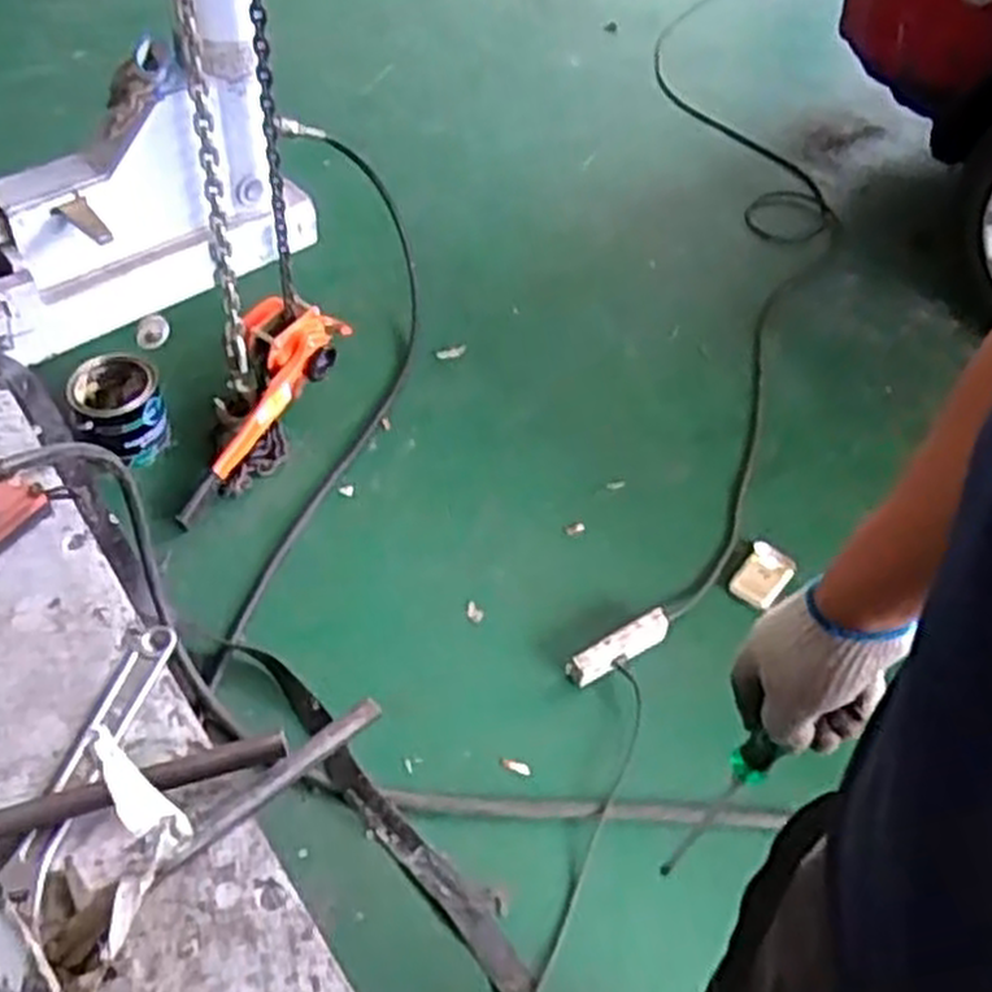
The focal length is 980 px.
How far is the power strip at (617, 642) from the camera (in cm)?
153.1
